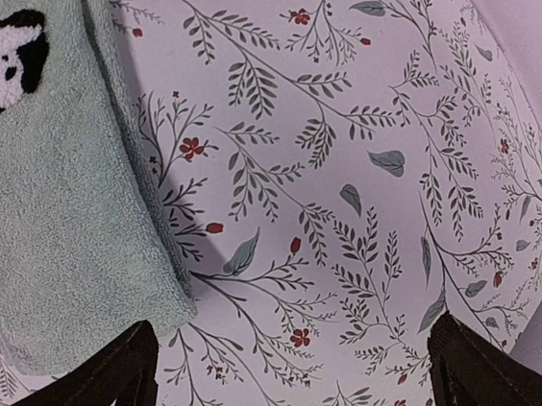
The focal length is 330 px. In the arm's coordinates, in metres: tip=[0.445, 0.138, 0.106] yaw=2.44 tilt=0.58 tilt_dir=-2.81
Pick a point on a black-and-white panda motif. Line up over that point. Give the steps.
Black-and-white panda motif: at (15, 46)
Going straight down, the gripper lands at: (240, 271)
Error right in the image ≈ -0.137 m
Error up in the image ≈ 0.129 m
Image right, in the arm's axes = (cos(yaw), sin(yaw)) = (cos(2.44), sin(2.44)) = (-0.764, 0.645)
Image up, in the arm's axes = (-sin(yaw), cos(yaw)) = (-0.645, -0.764)
Move = error right * image right + error up * image up = -0.137 * (-0.764, 0.645) + 0.129 * (-0.645, -0.764) = (0.021, -0.187) m
Goal = tip + move = (0.445, 0.138) + (0.021, -0.187) = (0.466, -0.049) m
Length of the move = sqrt(0.021^2 + (-0.187)^2) = 0.188 m
Lined up before moving (within 0.02 m)? 0.188 >= 0.02, so no
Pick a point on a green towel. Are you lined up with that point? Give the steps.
Green towel: at (80, 254)
Going straight down, the gripper lands at: (240, 271)
Error right in the image ≈ -0.095 m
Error up in the image ≈ 0.012 m
Image right, in the arm's axes = (cos(yaw), sin(yaw)) = (cos(2.44), sin(2.44)) = (-0.764, 0.645)
Image up, in the arm's axes = (-sin(yaw), cos(yaw)) = (-0.645, -0.764)
Move = error right * image right + error up * image up = -0.095 * (-0.764, 0.645) + 0.012 * (-0.645, -0.764) = (0.065, -0.070) m
Goal = tip + move = (0.445, 0.138) + (0.065, -0.070) = (0.510, 0.068) m
Length of the move = sqrt(0.065^2 + (-0.070)^2) = 0.096 m
Lined up (within 0.02 m)? 0.096 >= 0.02, so no
